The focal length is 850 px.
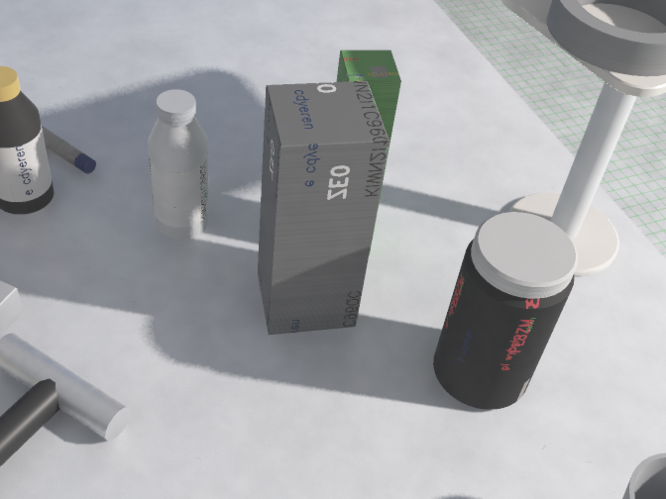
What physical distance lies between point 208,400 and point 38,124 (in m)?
0.271

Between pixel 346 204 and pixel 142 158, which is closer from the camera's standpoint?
pixel 346 204

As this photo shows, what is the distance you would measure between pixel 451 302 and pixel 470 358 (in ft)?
0.137

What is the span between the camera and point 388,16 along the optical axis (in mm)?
1018

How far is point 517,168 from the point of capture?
33.23 inches

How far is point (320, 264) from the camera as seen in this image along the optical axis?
2.044 feet

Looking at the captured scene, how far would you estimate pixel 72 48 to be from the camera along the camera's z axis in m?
0.916

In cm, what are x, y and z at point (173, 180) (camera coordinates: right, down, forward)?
(-12.8, -5.6, 68.6)

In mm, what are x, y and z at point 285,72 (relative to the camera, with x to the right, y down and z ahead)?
(-51, -191, 920)

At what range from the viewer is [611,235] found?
0.779m

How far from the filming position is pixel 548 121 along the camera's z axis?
2.100 m

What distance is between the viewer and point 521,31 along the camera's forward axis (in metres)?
2.378

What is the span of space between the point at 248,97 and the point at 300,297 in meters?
0.313

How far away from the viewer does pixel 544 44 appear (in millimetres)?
2343

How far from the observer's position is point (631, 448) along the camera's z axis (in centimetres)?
63.4

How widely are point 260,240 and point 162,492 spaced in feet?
0.688

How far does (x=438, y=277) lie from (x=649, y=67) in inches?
10.19

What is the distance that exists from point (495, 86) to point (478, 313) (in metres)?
0.434

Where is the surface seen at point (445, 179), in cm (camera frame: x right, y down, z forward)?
(10.8, -6.7, 82.3)
